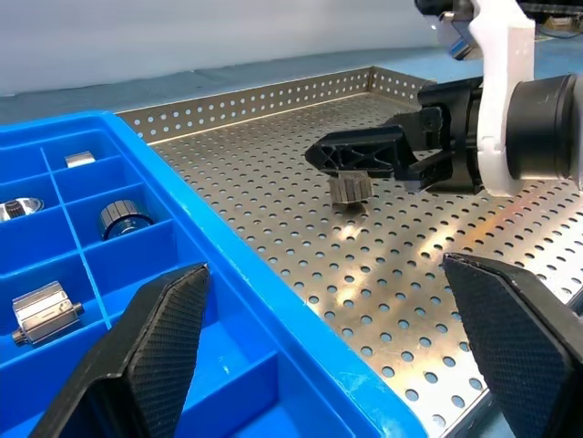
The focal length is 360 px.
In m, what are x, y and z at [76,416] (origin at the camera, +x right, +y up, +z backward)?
(-0.034, -0.030, -0.056)

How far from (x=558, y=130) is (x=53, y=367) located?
8.87 inches

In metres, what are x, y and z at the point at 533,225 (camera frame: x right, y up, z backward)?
(0.187, -0.003, -0.278)

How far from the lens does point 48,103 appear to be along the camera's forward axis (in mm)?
496

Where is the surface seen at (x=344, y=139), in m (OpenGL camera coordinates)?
(0.031, 0.049, -0.214)

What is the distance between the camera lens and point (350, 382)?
4.33 inches

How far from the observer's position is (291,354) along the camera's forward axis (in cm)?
12.9

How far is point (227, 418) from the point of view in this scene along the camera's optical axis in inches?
5.44

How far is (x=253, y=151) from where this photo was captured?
1.220 ft

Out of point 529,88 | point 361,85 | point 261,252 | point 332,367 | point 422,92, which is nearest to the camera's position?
point 332,367

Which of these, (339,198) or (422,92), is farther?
(339,198)

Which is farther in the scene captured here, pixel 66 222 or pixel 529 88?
pixel 66 222

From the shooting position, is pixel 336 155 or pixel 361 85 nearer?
pixel 336 155

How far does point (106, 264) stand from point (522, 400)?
0.636 feet

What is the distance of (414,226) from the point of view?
0.899ft

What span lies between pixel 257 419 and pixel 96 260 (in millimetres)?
117

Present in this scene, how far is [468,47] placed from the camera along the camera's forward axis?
0.18m

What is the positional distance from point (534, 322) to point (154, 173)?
0.21 metres

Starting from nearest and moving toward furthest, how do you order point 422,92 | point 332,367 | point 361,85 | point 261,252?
point 332,367, point 422,92, point 261,252, point 361,85

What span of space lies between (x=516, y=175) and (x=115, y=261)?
20.8cm

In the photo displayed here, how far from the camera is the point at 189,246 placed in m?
0.20

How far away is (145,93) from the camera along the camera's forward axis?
54.3 centimetres

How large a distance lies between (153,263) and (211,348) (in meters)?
0.07
